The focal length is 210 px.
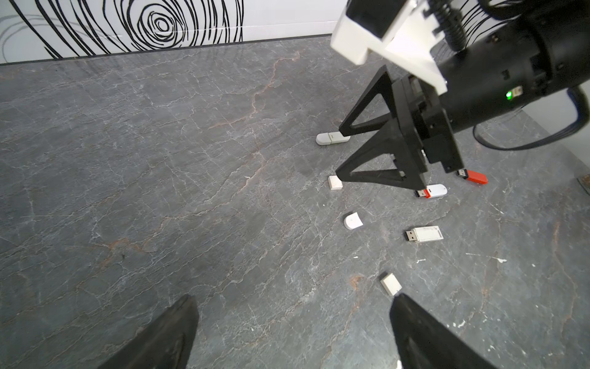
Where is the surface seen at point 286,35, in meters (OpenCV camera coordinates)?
(-0.015, -0.325, 0.475)

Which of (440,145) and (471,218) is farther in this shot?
(471,218)

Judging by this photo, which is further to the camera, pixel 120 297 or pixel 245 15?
pixel 245 15

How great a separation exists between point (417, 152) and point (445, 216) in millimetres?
215

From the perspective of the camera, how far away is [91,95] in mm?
281

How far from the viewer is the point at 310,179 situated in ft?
0.960

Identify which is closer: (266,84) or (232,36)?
(266,84)

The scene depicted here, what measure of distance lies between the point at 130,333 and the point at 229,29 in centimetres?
47.8

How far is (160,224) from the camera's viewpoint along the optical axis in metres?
0.226

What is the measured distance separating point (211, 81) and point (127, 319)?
1.031ft

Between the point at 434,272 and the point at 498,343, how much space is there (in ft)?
0.311

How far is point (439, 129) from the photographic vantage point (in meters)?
0.151

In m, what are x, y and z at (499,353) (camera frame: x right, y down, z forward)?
(0.238, 0.180, 0.237)

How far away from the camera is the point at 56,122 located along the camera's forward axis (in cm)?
25.4

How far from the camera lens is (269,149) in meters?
0.302

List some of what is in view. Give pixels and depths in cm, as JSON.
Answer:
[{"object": "red connector", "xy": [476, 178], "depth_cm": 35.4}, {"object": "uncapped white rectangular drive", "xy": [425, 235], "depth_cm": 28.2}]

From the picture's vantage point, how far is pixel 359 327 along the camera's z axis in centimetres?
22.0

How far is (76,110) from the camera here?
0.873 feet
